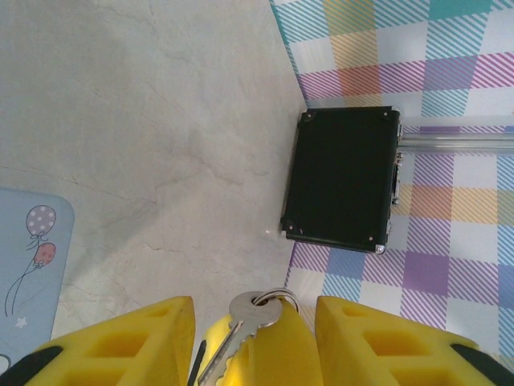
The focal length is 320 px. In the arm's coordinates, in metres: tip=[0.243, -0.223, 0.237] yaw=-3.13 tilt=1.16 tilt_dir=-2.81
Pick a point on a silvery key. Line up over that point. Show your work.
Silvery key: pixel (245, 322)
Spot straight below the gripper: left of the image
Offset right in the image ~ 0.001 m
Offset up in the image ~ -0.004 m
Image right, in the arm's axes = (cos(yaw), sin(yaw)) = (cos(-3.13), sin(-3.13)) = (-1.000, -0.012)
Image up, in the arm's axes = (-sin(yaw), cos(yaw)) = (0.012, -1.000)
Move = offset right * image right + offset up * image up = 0.001 * (-1.000, -0.012) + (-0.004) * (0.012, -1.000) = (-0.001, 0.004) m
Goal = tip + move = (0.243, -0.223) + (-0.001, 0.004) = (0.242, -0.219) m
Distance to move = sqrt((-0.001)**2 + 0.004**2) = 0.004 m
Lined up to begin with (within 0.02 m)? 0.004 < 0.02, so yes
